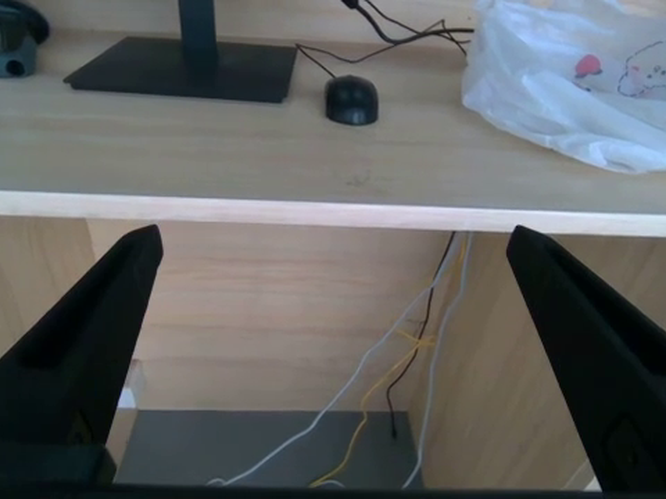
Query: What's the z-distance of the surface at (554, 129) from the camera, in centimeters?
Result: 40.2 centimeters
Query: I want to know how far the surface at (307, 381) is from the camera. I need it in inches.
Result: 45.8 inches
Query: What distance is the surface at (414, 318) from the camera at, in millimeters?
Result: 1015 millimeters
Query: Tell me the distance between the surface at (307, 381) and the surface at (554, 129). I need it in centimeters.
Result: 92.2 centimeters
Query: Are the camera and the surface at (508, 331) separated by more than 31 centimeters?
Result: yep
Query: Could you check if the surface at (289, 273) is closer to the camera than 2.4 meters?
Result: yep
